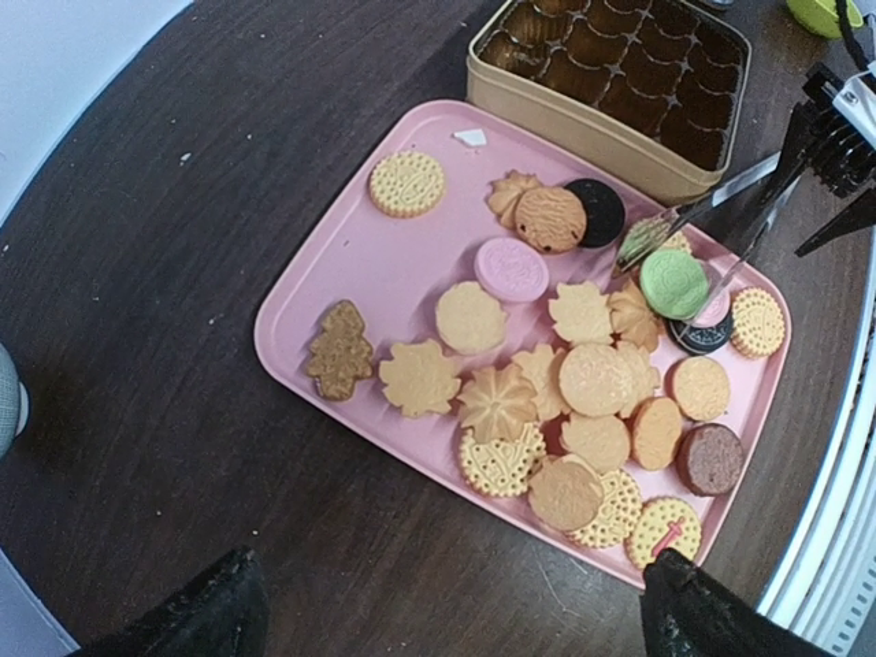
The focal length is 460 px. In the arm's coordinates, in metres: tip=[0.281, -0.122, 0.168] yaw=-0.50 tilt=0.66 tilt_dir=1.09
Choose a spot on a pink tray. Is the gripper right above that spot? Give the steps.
Pink tray: pixel (370, 259)
Where the gripper would land: (459, 504)
Error right in the image: about -0.054 m
Error up in the image: about 0.143 m
Image right, in the arm's axes = (cos(yaw), sin(yaw)) = (cos(-0.50), sin(-0.50)) = (0.878, -0.479)
Image up, in the arm's axes = (-sin(yaw), cos(yaw)) = (0.479, 0.878)
Move = error right * image right + error up * image up = -0.054 * (0.878, -0.479) + 0.143 * (0.479, 0.878) = (0.021, 0.151) m
Goal = tip + move = (0.281, -0.122) + (0.021, 0.151) = (0.302, 0.029) m
Length of the move = sqrt(0.021^2 + 0.151^2) = 0.152 m
Lined up (within 0.02 m)? 0.152 >= 0.02, so no
